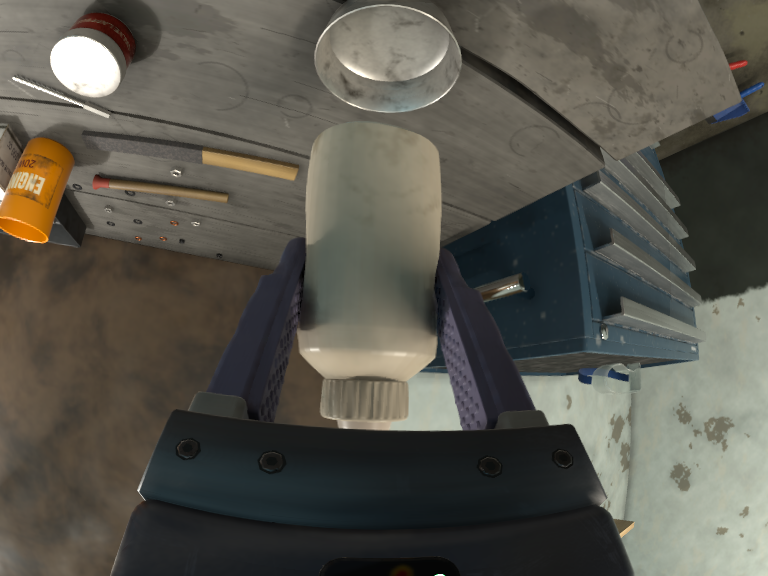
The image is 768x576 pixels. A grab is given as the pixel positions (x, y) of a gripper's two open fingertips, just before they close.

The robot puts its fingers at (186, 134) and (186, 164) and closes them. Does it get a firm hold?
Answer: Yes

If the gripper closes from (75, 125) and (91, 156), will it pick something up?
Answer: No

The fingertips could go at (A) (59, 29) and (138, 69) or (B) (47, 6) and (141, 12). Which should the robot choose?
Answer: A

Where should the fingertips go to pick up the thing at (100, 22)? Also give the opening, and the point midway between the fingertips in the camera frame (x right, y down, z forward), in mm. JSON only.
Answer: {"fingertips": [[58, 20], [139, 74]], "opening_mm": 85, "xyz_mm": [-206, -174, 165]}

